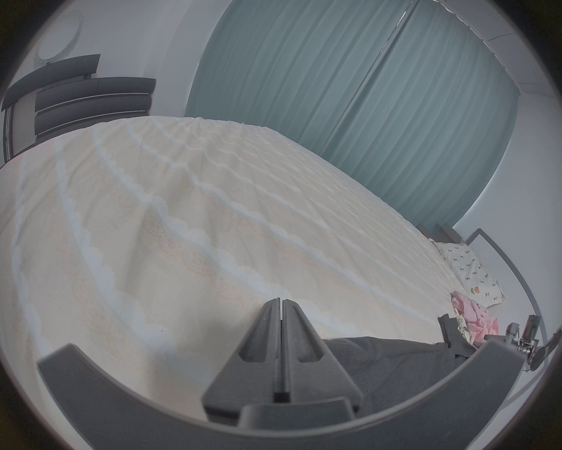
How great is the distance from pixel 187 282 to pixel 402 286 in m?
0.339

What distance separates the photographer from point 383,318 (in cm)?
15.3

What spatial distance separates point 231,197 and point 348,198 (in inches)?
16.07

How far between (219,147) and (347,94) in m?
1.274

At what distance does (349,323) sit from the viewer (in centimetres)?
13.0

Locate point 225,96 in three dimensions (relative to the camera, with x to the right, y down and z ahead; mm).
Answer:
(-560, -1320, 1212)

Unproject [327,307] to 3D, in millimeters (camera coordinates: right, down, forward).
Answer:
(47, 81, 135)

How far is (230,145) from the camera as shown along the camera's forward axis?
358 millimetres

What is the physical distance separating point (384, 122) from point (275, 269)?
1467mm

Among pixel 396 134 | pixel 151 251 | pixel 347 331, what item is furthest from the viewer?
pixel 396 134

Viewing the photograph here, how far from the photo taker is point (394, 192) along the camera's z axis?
1.183 m

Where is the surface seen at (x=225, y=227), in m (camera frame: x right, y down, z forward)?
(-0.057, 0.002, 0.153)

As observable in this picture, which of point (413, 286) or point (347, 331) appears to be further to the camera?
point (413, 286)

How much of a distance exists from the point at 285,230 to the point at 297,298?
0.091 metres

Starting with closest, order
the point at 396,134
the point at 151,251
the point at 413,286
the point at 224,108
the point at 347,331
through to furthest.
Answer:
the point at 151,251 → the point at 347,331 → the point at 413,286 → the point at 396,134 → the point at 224,108

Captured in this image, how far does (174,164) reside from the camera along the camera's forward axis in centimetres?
19.3

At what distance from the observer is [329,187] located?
0.451 metres

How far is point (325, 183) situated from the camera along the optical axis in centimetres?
47.7

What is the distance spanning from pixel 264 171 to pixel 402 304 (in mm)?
364

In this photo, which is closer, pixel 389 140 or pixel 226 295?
pixel 226 295

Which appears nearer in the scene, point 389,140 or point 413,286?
point 413,286

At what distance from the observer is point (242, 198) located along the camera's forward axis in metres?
0.206

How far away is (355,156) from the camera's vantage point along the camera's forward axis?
3.798ft
